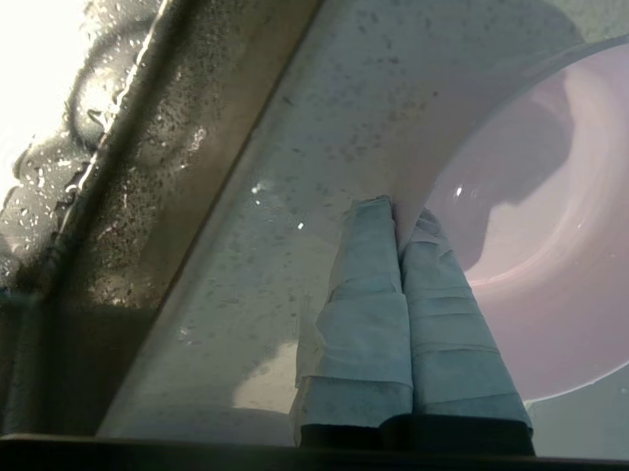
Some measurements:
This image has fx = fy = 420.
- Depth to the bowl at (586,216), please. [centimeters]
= 17.3
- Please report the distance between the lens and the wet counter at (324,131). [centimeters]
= 15.9
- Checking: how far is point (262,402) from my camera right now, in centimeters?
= 19.8
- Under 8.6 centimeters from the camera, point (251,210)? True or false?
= false
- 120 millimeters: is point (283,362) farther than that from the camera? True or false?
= true
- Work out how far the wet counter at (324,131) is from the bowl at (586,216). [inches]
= 4.7
